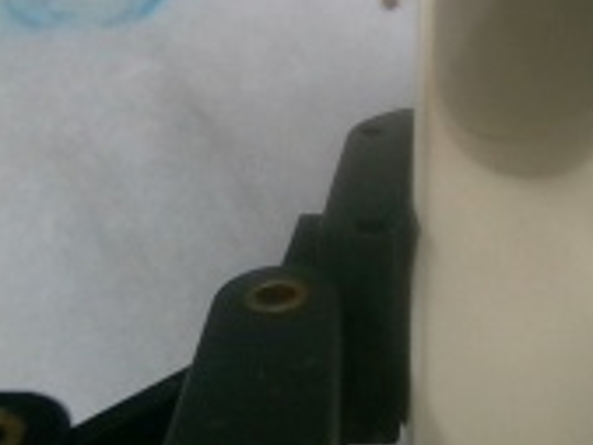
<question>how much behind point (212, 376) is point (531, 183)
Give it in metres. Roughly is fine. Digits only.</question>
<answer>0.02</answer>
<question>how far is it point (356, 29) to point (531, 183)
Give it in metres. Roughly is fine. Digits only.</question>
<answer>0.13</answer>
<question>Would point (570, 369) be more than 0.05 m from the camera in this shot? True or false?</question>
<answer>True.</answer>
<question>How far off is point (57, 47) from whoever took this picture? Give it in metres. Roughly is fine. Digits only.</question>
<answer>0.22</answer>
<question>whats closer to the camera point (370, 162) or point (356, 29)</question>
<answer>point (370, 162)</answer>
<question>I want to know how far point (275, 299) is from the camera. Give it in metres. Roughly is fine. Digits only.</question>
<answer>0.08</answer>
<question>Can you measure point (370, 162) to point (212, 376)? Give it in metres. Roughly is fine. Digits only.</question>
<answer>0.04</answer>
